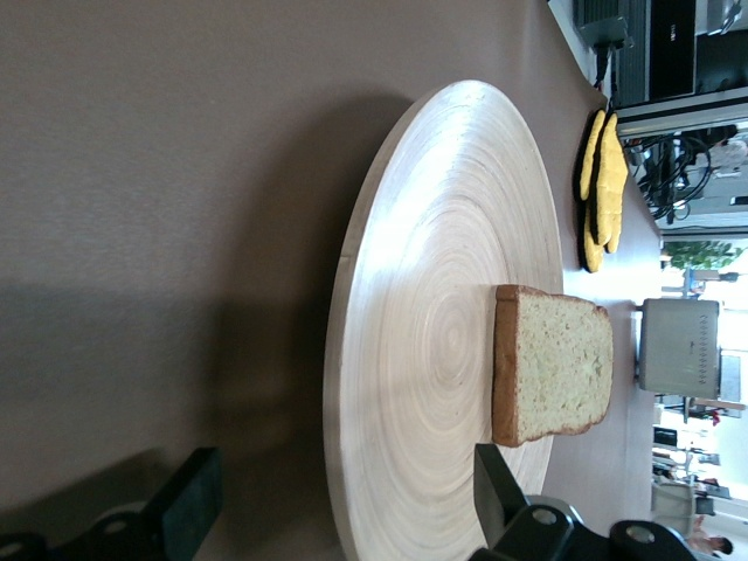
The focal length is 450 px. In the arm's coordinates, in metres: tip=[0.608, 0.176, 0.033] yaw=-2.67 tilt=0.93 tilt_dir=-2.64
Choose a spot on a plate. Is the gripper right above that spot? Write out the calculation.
Plate: at (452, 221)
Spot straight below the gripper: (347, 456)
Offset right in the picture ≈ 0.126 m
Offset up in the picture ≈ 0.093 m
Picture right, in the arm's axes = (cos(yaw), sin(yaw)) = (cos(-2.67), sin(-2.67)) = (-0.891, -0.454)
Picture up, in the arm's axes = (-sin(yaw), cos(yaw)) = (0.454, -0.891)
Move = offset right × picture right + offset up × picture up = 0.126 × (-0.891, -0.454) + 0.093 × (0.454, -0.891) = (-0.070, -0.140) m
Goal = tip + move = (0.608, 0.176) + (-0.070, -0.140) = (0.538, 0.036) m
Distance to move = √((-0.070)² + (-0.140)²) = 0.157 m
Lined up (within 0.02 m)? 0.157 ≥ 0.02, so no
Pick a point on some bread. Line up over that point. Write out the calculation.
Bread: at (554, 339)
Spot straight below the gripper: (347, 456)
Offset right in the picture ≈ 0.239 m
Offset up in the picture ≈ 0.006 m
Picture right, in the arm's axes = (cos(yaw), sin(yaw)) = (cos(-2.67), sin(-2.67)) = (-0.891, -0.454)
Picture up, in the arm's axes = (-sin(yaw), cos(yaw)) = (0.454, -0.891)
Move = offset right × picture right + offset up × picture up = 0.239 × (-0.891, -0.454) + 0.006 × (0.454, -0.891) = (-0.210, -0.114) m
Goal = tip + move = (0.608, 0.176) + (-0.210, -0.114) = (0.398, 0.062) m
Distance to move = √((-0.210)² + (-0.114)²) = 0.239 m
Lined up already (within 0.02 m)? 0.239 ≥ 0.02, so no
